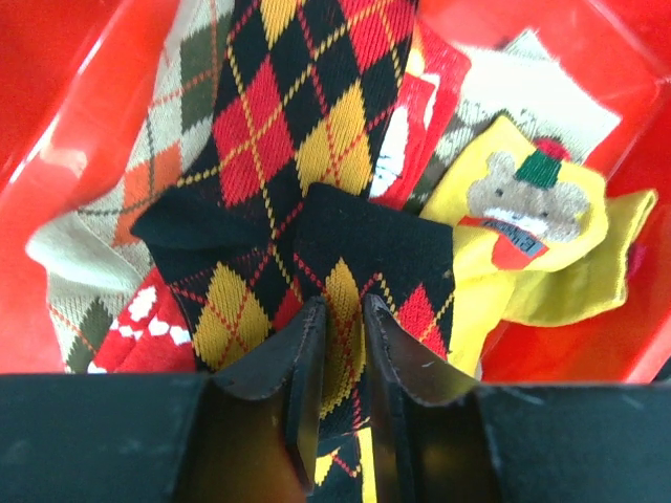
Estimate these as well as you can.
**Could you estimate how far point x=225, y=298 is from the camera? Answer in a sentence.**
The camera sees point x=225, y=298 at a depth of 17.1 cm.

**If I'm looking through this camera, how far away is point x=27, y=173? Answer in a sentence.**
As far as I can tell, point x=27, y=173 is 18.4 cm from the camera.

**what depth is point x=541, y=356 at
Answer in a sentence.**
Point x=541, y=356 lies at roughly 20.5 cm from the camera.

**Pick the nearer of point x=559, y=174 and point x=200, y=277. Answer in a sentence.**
Weighing point x=559, y=174 against point x=200, y=277 for camera distance, the nearer is point x=200, y=277.

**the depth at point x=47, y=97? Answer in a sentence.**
The distance between the camera and point x=47, y=97 comes out to 17.5 cm.

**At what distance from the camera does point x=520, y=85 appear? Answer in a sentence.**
The distance from the camera to point x=520, y=85 is 20.3 cm.

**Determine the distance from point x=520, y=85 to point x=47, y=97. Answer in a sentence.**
The estimated distance from point x=47, y=97 to point x=520, y=85 is 21.9 cm.

